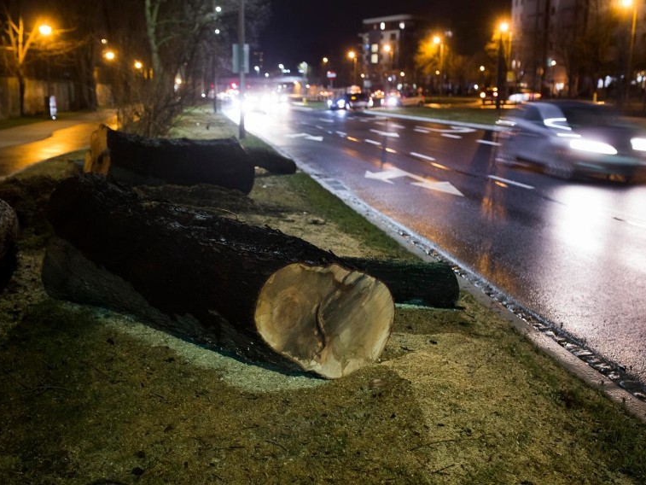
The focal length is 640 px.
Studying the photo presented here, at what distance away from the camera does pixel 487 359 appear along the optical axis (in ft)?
14.7

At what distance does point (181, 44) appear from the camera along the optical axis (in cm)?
3102

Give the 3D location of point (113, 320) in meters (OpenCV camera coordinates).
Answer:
(-1.60, 0.60, 4.86)

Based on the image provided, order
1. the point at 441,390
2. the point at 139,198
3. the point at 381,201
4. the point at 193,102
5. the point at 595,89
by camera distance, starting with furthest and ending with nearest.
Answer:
the point at 595,89 > the point at 193,102 > the point at 381,201 > the point at 139,198 > the point at 441,390

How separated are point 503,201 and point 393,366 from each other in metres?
7.93

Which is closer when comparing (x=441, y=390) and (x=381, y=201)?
(x=441, y=390)

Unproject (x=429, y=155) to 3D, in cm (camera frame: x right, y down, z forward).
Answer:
(321, -260, 1922)

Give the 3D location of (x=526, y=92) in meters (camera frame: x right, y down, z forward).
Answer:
(22.71, -16.75, 71.58)

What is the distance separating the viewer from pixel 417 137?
25852 mm

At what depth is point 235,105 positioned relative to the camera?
72691 millimetres

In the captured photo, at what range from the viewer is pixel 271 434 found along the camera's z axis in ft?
11.2

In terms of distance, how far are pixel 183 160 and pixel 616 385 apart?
6.96 metres

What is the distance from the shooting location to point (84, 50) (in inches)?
1714

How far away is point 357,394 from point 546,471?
1.14m

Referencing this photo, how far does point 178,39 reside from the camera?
34.6 meters

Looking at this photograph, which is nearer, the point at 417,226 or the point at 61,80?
the point at 417,226

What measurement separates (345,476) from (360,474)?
0.26ft

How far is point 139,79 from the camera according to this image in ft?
53.0

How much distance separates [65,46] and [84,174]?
3725 centimetres

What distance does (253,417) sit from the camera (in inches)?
141

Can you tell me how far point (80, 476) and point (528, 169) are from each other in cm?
1482

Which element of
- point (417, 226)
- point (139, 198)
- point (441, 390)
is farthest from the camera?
point (417, 226)

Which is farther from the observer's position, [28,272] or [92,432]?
[28,272]
